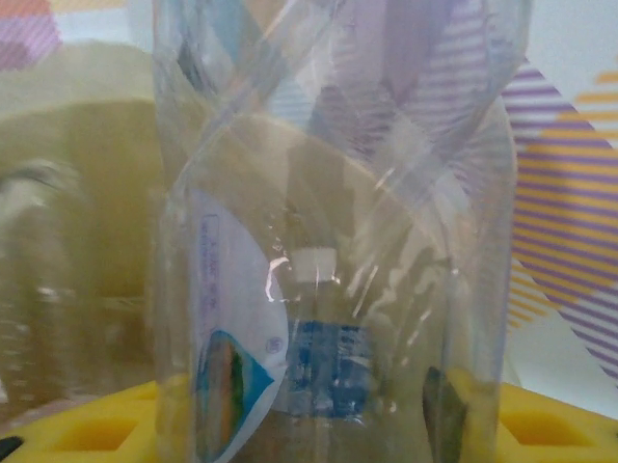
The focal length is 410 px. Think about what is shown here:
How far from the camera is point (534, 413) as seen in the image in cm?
7.1

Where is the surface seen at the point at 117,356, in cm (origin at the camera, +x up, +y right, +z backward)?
(-6.8, -10.3, -21.7)

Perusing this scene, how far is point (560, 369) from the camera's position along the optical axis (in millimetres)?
262

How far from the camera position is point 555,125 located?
21.9cm

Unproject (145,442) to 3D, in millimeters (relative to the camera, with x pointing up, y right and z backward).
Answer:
(-35, -27, -65)

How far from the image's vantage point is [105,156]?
7.83 inches

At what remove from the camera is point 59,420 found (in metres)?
0.068

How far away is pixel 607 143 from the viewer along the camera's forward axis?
0.201 m

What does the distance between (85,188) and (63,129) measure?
1.34 inches

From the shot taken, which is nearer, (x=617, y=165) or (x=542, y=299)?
(x=617, y=165)

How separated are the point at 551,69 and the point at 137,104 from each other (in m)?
0.207

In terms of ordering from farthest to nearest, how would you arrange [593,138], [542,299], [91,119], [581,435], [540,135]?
[542,299] → [540,135] → [593,138] → [91,119] → [581,435]

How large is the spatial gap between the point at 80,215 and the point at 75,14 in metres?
0.447

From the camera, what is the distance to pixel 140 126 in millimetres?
197

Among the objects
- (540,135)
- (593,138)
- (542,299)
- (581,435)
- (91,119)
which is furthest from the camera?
(542,299)

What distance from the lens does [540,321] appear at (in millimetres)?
264

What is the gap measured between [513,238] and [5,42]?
609 mm

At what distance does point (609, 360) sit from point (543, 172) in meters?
0.116

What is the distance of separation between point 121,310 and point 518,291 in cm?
25.1

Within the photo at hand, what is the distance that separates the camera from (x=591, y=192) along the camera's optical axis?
214mm

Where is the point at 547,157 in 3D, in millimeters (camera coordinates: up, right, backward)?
(41, 133, -227)

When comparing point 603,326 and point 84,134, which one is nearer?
point 84,134

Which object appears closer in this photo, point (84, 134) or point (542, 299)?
point (84, 134)
